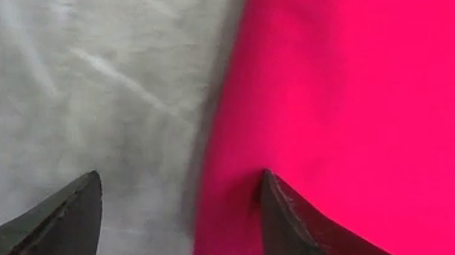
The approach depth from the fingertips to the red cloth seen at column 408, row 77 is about 29 millimetres.
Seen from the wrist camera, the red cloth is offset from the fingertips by 71 millimetres right.
